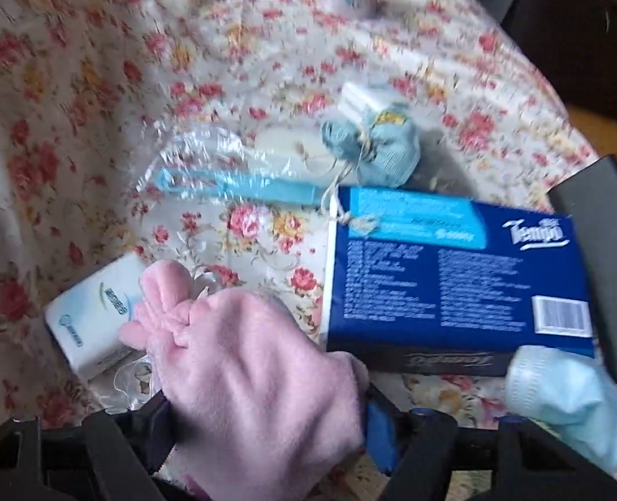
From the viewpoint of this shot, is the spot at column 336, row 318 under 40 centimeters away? Yes
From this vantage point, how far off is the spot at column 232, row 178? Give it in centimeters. 28.2 centimeters
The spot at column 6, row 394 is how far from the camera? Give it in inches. 6.7 inches
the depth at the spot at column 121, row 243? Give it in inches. 10.9 inches
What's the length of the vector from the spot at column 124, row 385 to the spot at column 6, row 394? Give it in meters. 0.072 meters
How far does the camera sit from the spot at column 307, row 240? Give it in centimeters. 27.6 centimeters
